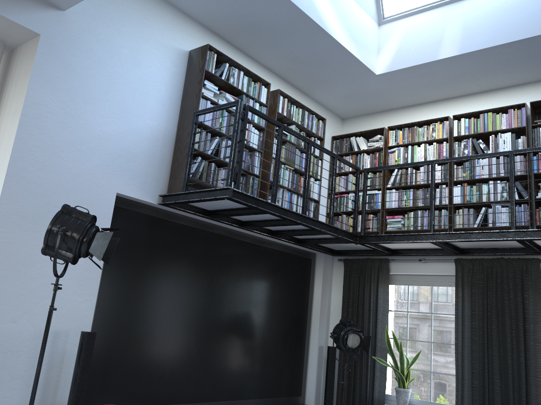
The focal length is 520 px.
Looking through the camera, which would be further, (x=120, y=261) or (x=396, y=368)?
(x=396, y=368)

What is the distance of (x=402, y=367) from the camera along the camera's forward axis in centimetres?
635

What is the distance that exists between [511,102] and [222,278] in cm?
409

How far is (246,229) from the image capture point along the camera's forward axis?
597 centimetres

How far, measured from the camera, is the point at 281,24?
18.2 ft

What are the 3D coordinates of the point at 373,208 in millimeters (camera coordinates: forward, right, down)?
(6898, 1360, 80)

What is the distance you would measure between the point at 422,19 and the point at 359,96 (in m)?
1.34

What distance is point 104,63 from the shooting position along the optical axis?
15.5 ft

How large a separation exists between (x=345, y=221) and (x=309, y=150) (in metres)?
1.91

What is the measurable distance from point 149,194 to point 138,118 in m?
0.74

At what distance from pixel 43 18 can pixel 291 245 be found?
154 inches

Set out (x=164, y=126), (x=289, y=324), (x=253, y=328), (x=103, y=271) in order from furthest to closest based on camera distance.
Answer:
(x=289, y=324), (x=253, y=328), (x=164, y=126), (x=103, y=271)

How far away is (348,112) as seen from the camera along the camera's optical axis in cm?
765

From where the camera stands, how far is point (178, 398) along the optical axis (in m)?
5.30

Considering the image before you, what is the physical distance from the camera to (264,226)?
18.9 feet

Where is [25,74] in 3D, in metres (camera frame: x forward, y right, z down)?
(4.26, -2.01, -1.05)

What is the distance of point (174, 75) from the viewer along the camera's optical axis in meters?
5.36

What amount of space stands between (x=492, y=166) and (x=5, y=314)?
16.9 ft

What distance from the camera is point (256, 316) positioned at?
6271mm

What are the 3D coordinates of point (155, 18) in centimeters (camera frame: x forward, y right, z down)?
(521, -117, -186)

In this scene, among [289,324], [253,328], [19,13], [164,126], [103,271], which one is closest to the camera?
[19,13]

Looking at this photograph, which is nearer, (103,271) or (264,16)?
(103,271)

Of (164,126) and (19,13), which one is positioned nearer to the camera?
(19,13)
